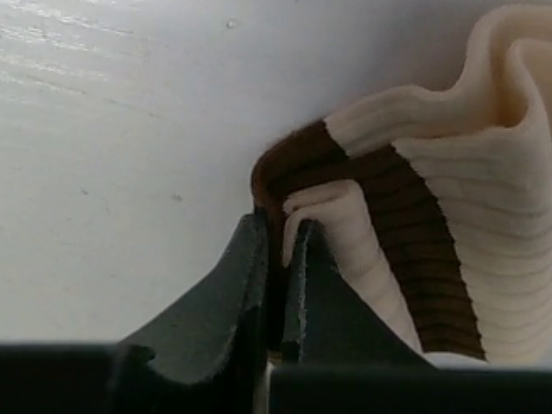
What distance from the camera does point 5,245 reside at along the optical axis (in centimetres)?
17.6

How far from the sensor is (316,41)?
136 mm

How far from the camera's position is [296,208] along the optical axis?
0.149m

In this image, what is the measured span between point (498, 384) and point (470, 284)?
136 mm

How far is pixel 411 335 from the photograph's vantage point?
0.176m

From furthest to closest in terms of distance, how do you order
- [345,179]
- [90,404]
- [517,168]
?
[345,179], [517,168], [90,404]

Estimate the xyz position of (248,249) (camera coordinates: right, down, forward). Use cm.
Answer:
(-0.5, 0.7, 12.1)

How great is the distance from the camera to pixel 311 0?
0.428 feet

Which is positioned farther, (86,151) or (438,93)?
(86,151)

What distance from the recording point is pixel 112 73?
142 mm

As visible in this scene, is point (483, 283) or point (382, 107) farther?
point (483, 283)

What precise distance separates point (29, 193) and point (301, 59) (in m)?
0.075

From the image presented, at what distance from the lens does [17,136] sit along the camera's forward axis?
15.3 cm

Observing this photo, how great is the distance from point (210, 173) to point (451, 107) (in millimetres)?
59

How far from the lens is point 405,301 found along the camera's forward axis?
6.71 inches

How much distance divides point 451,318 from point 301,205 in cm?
5.5

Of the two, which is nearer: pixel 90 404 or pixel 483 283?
pixel 90 404

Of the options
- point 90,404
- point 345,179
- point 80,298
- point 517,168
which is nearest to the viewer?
point 90,404

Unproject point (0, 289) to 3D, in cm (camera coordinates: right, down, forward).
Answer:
(-7.5, 2.2, 18.7)

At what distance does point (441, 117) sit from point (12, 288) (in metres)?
0.124

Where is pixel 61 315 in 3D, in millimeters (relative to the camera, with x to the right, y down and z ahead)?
(-60, 30, 194)

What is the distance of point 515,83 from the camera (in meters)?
0.126
